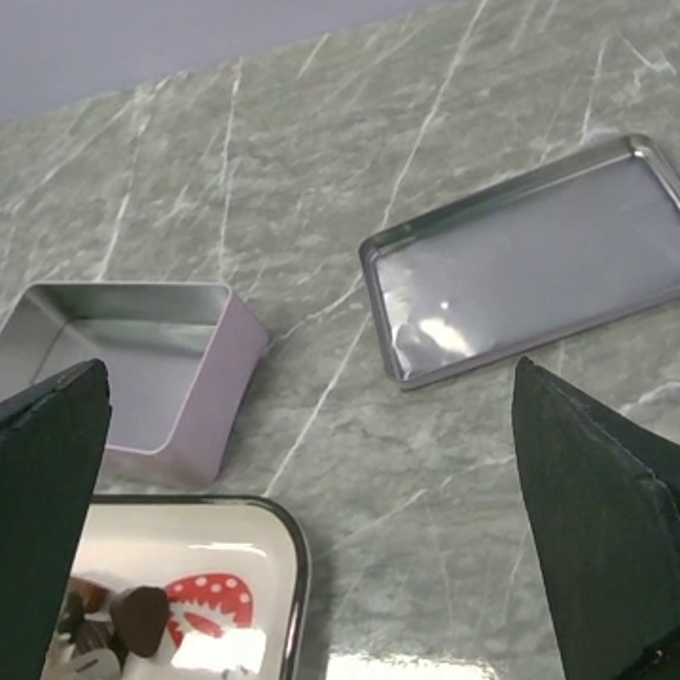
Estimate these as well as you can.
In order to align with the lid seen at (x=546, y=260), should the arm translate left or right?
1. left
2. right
2
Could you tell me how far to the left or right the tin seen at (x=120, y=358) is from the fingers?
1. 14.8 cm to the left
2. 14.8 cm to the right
1
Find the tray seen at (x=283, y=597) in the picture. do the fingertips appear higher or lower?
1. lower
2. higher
2
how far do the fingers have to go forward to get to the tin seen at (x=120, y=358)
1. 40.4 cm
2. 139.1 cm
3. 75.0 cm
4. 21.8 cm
4
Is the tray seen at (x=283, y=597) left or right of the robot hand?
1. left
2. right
1
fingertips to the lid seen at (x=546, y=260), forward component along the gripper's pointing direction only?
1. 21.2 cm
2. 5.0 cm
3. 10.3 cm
1
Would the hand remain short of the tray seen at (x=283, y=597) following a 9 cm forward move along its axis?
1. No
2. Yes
1
